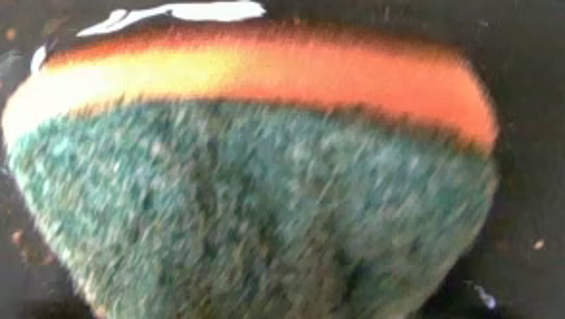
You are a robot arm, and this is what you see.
how far away is pixel (x=396, y=170) from the camera in this shot
[inches]
2.8 inches
Measure the straight-line distance from pixel (x=396, y=170) to pixel (x=239, y=210). [inches]
0.7 inches
What's the camera depth reading for pixel (x=225, y=104)? [inches]
2.7 inches
Say the depth of pixel (x=394, y=264). [inches]
2.9 inches
How far does pixel (x=239, y=210) lie from the point of view of this shot? [inches]
2.8 inches
How far away does pixel (x=187, y=187) sit from the point where this was shot? [inches]
2.8 inches
i need the depth for pixel (x=296, y=200)
[inches]
2.8 inches
Camera-to-pixel (x=329, y=177) range? [inches]
2.8 inches
